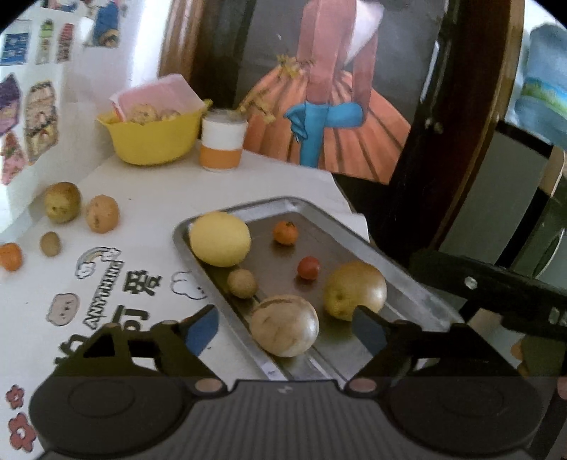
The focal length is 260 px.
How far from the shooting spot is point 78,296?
0.600 feet

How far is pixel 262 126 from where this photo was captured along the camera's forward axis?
746mm

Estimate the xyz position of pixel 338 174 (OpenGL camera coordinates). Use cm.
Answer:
(18.5, 24.5, -87.4)

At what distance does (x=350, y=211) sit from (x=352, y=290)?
262 mm

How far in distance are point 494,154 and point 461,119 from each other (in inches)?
7.55

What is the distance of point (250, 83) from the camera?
0.658m

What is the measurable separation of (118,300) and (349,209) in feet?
1.242

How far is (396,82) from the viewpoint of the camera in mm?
679

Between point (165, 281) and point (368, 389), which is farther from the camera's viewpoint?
point (165, 281)

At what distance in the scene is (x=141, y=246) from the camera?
260 mm

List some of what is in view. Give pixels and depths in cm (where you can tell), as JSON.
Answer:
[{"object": "lemon", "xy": [220, 239], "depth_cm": 23.4}, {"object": "table", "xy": [149, 198], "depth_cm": 33.8}, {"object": "metal tray", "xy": [408, 280]}, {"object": "pale round fruit", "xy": [285, 326], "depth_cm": 17.6}]

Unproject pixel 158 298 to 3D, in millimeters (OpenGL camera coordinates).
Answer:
(-113, -47, -213)

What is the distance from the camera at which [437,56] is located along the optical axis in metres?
0.612

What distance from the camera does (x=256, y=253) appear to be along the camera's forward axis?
29.1 centimetres

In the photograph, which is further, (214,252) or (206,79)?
(206,79)

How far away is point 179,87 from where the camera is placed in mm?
406

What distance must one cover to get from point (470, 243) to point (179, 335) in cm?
81.8

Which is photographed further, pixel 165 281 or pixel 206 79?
pixel 206 79
